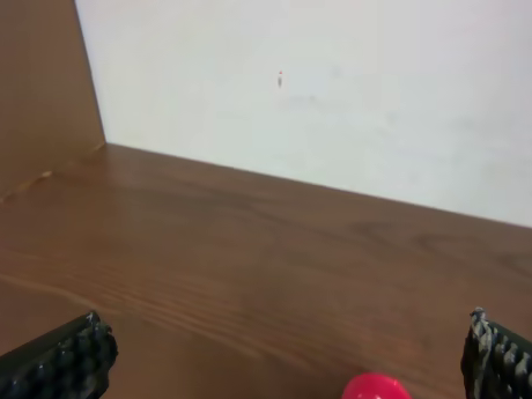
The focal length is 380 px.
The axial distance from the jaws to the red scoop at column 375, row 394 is 5.9 inches.
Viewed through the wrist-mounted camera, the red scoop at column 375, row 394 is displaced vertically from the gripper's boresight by 8.6 inches down.
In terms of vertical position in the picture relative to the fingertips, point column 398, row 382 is further down.
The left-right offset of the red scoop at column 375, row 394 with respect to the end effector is 2.9 inches right.
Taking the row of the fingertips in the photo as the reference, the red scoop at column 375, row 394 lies below it.
